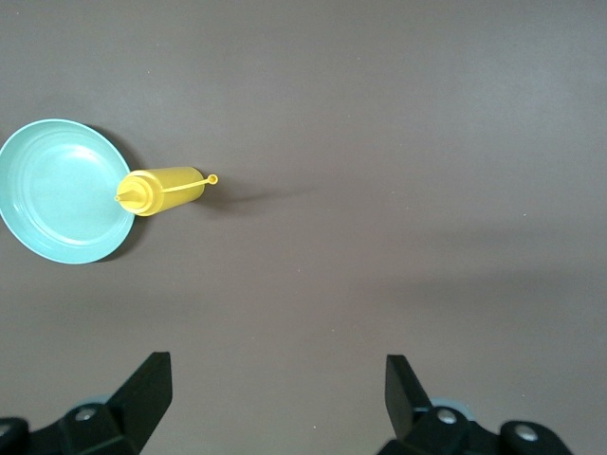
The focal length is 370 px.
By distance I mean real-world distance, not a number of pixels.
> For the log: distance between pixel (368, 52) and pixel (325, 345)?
413 millimetres
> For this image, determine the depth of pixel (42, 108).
501 millimetres
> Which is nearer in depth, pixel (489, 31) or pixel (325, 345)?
Pixel (489, 31)
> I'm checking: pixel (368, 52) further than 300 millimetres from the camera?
Yes
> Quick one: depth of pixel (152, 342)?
564 millimetres
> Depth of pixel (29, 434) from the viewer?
103 millimetres
